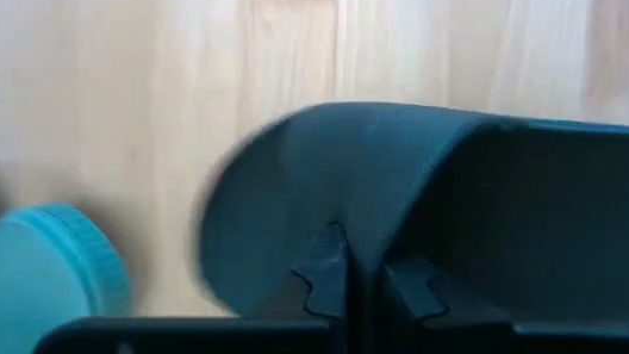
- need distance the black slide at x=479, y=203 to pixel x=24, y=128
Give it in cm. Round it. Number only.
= 22
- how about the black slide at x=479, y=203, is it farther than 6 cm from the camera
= Yes
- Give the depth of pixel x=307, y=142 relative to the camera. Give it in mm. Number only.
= 142
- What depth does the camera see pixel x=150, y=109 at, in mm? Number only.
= 175
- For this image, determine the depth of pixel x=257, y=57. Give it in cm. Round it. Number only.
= 16
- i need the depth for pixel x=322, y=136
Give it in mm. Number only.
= 135
